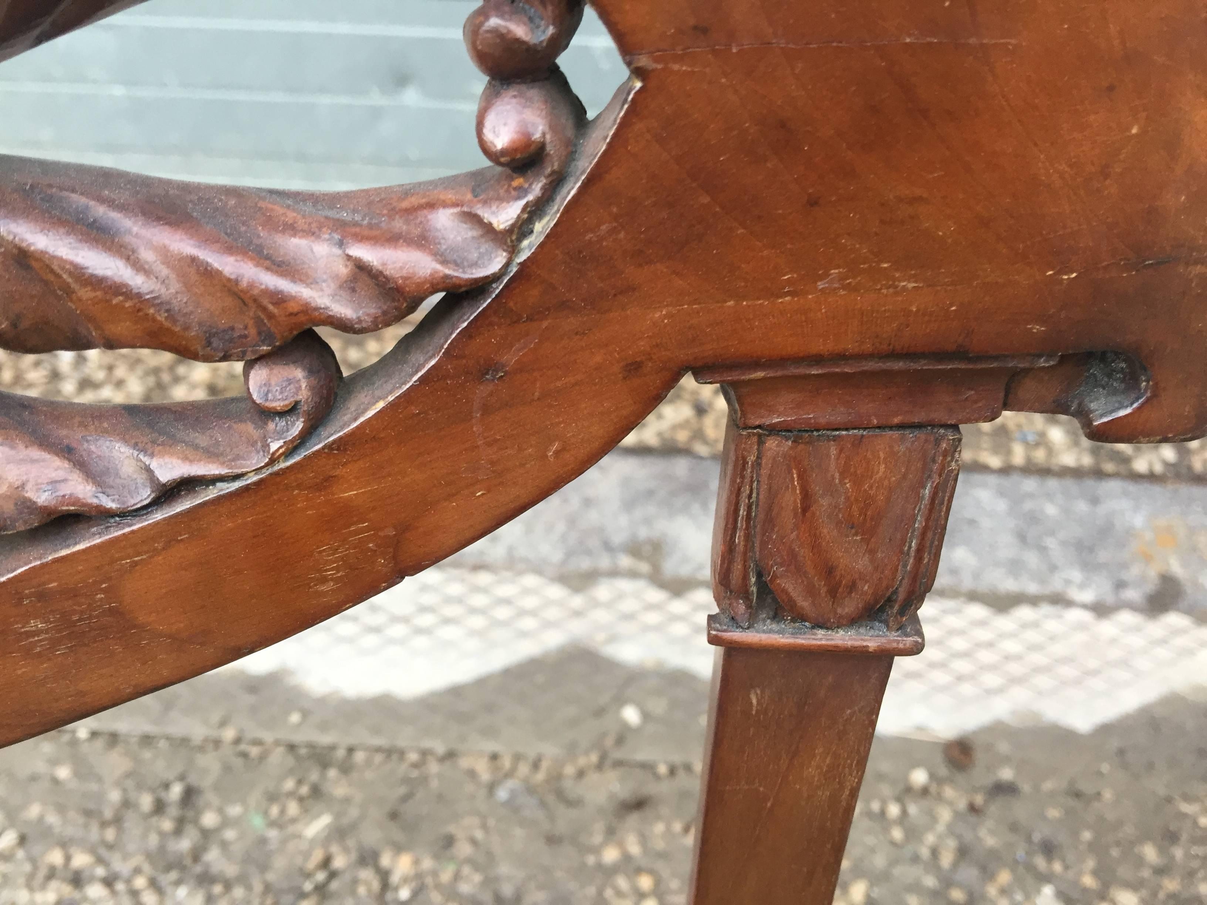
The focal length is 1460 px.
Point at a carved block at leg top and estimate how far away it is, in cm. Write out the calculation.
Pixel: (832, 521)
Opposite edges: (713, 555), (952, 488)
Size in the image = √((952 - 713)² + (555 - 488)²) = 248 px
Real size ≈ 5.0 cm
Depth = focal length × real size / size in the image = 1460 × 5.0 / 248 = 29.4 cm
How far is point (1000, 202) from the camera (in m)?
0.245
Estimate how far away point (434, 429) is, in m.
0.267
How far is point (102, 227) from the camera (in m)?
0.249
